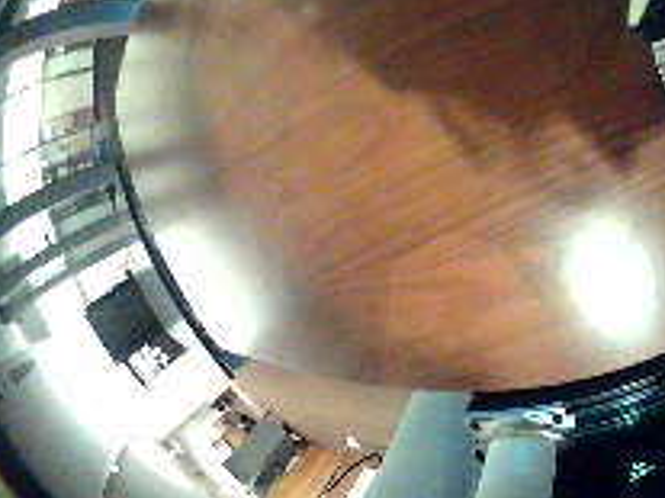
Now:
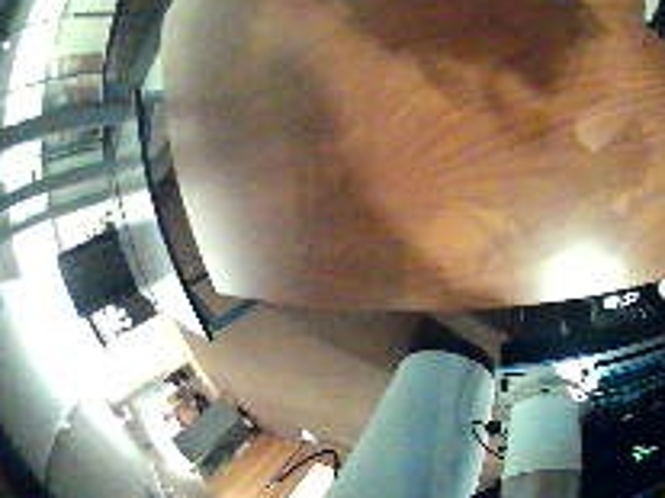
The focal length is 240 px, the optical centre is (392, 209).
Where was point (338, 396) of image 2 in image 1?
[374, 406]
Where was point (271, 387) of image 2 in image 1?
[310, 403]
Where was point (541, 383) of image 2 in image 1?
[512, 428]
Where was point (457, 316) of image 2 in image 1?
hidden
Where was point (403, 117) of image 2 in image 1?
[282, 230]
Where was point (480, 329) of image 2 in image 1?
hidden
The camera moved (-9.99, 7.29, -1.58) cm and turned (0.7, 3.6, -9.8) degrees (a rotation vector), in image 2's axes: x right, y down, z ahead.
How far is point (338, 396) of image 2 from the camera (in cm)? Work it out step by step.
Same point in image 1: (374, 406)
Lens distortion: too large to triangulate
Depth by eye ≈ 167.7 cm
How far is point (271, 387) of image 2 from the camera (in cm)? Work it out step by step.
Same point in image 1: (310, 403)
Lens distortion: too large to triangulate
Depth by eye ≈ 222.6 cm
